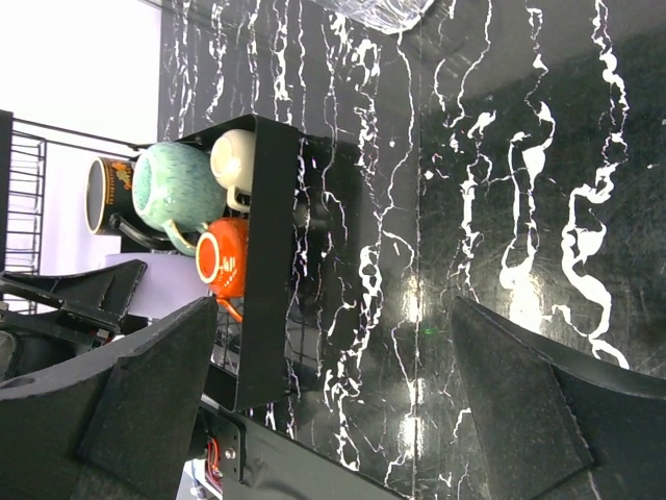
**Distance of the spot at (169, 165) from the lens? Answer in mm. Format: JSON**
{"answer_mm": 446}

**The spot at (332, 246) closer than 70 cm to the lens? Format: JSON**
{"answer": true}

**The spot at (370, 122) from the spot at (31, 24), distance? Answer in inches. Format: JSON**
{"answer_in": 26.8}

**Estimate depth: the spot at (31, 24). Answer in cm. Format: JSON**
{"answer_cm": 67.8}

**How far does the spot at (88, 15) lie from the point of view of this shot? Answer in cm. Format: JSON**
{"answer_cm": 73.5}

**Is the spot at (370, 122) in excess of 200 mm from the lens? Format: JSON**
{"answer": true}

